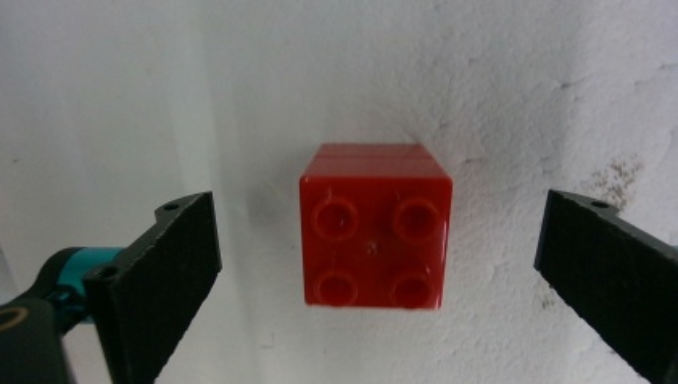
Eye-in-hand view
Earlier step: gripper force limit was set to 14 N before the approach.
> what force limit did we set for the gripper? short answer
14 N
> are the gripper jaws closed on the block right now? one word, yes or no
no
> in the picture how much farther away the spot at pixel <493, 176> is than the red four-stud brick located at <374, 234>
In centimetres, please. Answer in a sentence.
I'd say 3.3 centimetres.
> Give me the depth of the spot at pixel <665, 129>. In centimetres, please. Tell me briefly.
Roughly 10.6 centimetres.
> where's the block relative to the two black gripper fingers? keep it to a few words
between the two fingers
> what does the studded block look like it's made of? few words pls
shiny hard plastic
